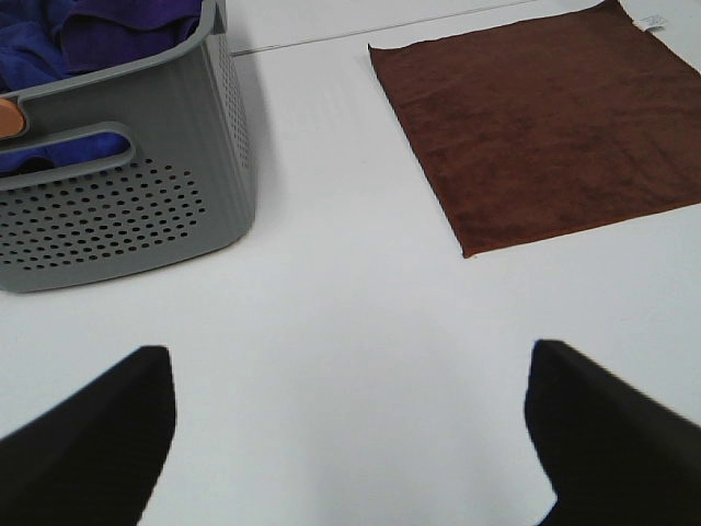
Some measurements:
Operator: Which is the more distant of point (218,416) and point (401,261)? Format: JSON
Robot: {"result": "point (401,261)"}
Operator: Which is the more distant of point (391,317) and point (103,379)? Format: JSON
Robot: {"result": "point (391,317)"}
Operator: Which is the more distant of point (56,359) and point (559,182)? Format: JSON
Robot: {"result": "point (559,182)"}
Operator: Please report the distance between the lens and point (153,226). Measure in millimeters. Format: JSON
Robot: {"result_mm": 430}
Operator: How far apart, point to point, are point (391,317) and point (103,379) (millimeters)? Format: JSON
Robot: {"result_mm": 336}
